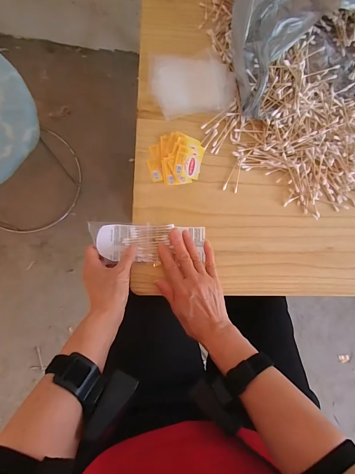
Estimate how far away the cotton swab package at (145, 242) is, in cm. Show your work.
Edge pixels: (93, 242), (204, 245)
Actual size ≈ 17.3 cm
Size in pixels = √((204 − 93)² + (245 − 242)²) = 111 px
Focal length ≈ 290 px
Depth = focal length × actual size / size in pixels = 290 × 17.3 / 111 = 45.2 cm
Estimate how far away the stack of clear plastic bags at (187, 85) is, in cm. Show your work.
Edge pixels: (149, 85), (235, 85)
Actual size ≈ 14.2 cm
Size in pixels = 235 − 149 = 86 px
Depth = focal length × actual size / size in pixels = 290 × 14.2 / 86 = 47.9 cm
